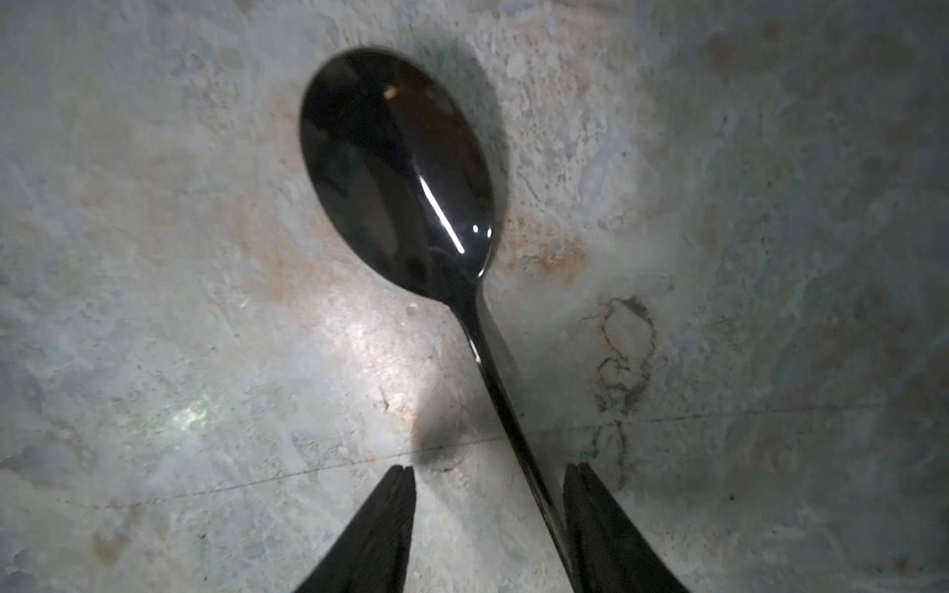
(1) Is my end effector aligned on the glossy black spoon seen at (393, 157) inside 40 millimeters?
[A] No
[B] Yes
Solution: A
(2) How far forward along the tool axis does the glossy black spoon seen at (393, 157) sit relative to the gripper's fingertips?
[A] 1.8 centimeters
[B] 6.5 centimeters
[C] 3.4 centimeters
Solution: A
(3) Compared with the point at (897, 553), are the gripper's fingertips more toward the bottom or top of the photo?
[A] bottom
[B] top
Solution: B
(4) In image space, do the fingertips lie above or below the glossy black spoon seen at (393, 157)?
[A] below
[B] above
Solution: A
